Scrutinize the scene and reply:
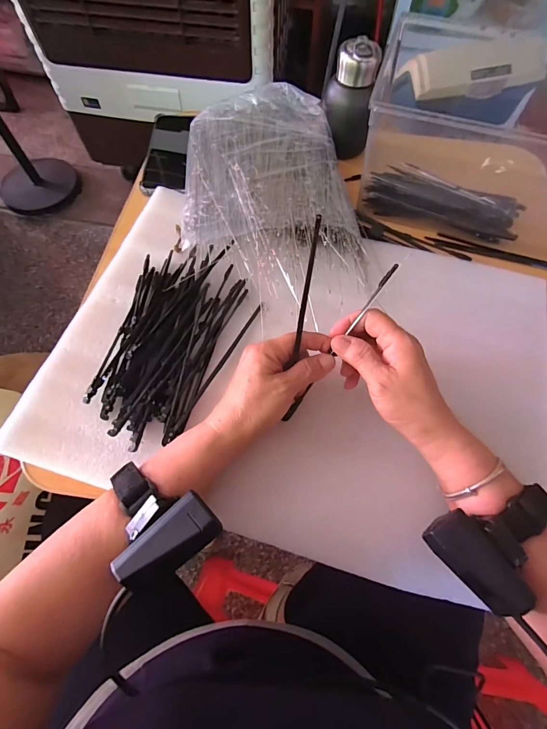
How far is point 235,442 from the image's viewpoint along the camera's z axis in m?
0.299

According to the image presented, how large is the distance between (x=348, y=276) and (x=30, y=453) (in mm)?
374

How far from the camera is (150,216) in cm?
46.2

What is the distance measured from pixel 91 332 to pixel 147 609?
385 mm

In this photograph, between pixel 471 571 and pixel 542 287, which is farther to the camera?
pixel 542 287

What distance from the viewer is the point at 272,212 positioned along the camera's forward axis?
0.421 m

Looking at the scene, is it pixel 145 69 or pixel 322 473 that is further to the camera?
pixel 145 69

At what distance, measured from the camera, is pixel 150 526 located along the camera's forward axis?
0.821 feet

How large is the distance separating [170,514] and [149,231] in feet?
1.155

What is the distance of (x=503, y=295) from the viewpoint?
43.0 cm

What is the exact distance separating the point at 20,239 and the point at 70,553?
1.504 meters

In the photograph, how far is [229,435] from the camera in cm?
29.7

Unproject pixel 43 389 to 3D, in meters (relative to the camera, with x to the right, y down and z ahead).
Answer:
(-0.231, 0.025, 0.358)

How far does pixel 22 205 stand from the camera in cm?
141.5

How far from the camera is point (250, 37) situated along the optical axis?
36.18 inches

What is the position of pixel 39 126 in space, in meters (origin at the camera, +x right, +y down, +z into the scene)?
(-1.048, -1.065, 1.604)

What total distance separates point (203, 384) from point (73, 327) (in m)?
0.160

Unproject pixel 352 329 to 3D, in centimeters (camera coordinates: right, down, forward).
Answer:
(7.2, -3.2, 32.3)

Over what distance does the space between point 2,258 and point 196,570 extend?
1.270m

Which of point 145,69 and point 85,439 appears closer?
point 85,439

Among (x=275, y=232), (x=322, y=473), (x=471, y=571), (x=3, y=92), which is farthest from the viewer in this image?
(x=3, y=92)

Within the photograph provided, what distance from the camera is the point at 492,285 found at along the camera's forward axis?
0.437 m

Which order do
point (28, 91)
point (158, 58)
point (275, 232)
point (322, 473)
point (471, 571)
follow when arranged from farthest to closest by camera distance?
1. point (28, 91)
2. point (158, 58)
3. point (275, 232)
4. point (322, 473)
5. point (471, 571)
